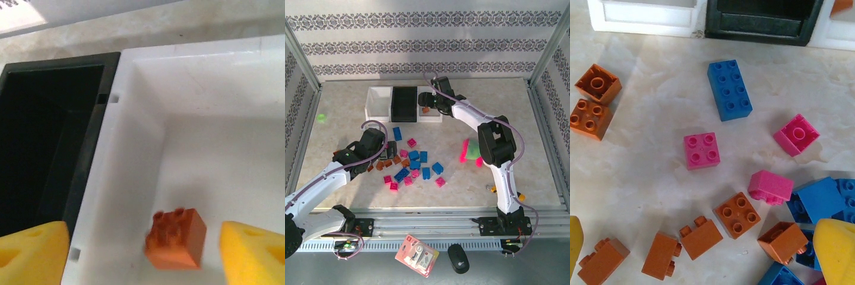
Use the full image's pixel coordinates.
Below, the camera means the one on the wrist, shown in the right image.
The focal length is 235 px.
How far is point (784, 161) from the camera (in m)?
0.254
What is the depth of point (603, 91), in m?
0.239
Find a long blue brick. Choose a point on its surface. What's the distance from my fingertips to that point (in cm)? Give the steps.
Where the fingertips would meet: at (698, 229), depth: about 9.4 cm
Long blue brick: at (729, 89), depth: about 24.7 cm
Forward = object depth - fingertip depth = 24.7 - 9.4 = 15.3 cm
Right of the fingertips: about 3.4 cm
Down from the fingertips: about -9.2 cm
Distance = sqrt(forward^2 + right^2 + down^2) = sqrt(15.3^2 + 3.4^2 + (-9.2)^2) = 18.2 cm
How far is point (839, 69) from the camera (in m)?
0.296
